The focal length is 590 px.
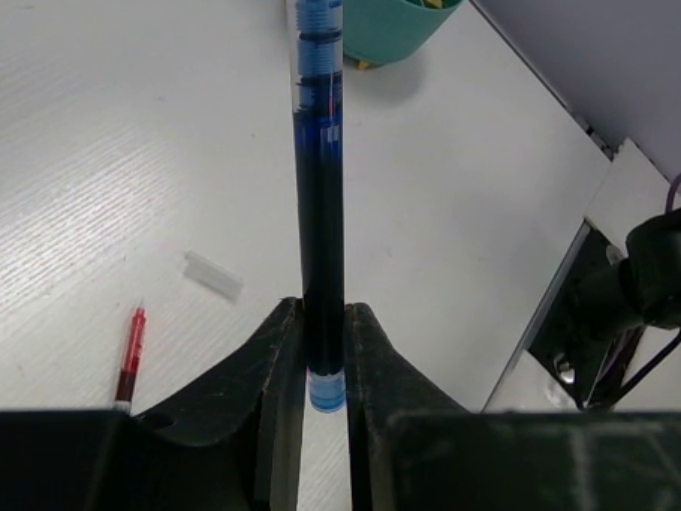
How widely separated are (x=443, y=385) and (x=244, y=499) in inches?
16.28

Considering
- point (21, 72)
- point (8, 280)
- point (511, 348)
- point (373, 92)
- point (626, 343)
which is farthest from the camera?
point (626, 343)

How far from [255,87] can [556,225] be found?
344mm

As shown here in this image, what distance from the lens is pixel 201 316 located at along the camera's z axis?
38.6 cm

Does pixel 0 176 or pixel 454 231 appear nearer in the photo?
pixel 0 176

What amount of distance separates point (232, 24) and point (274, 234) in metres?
0.195

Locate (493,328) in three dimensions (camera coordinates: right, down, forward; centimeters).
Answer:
(13.4, 6.4, 51.2)

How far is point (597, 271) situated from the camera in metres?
0.555

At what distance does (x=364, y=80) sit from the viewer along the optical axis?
1.815 ft

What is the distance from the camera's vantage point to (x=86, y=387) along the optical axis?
0.336 metres

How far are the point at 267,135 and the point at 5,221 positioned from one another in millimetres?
201

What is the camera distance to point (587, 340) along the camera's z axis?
557mm

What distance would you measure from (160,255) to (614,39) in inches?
23.81

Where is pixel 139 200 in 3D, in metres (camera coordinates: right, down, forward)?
(-0.135, -0.037, 0.395)

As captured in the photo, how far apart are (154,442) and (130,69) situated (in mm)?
440

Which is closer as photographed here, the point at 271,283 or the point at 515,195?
the point at 271,283

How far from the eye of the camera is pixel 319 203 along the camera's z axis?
0.117m

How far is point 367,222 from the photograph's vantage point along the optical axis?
48.7cm

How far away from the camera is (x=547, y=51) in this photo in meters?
0.748

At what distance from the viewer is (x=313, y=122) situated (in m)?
0.107

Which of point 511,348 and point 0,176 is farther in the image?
point 511,348

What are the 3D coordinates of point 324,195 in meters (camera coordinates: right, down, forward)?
(-0.003, -0.012, 0.116)

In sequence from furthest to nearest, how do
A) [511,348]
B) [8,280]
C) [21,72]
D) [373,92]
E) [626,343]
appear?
1. [626,343]
2. [373,92]
3. [511,348]
4. [21,72]
5. [8,280]
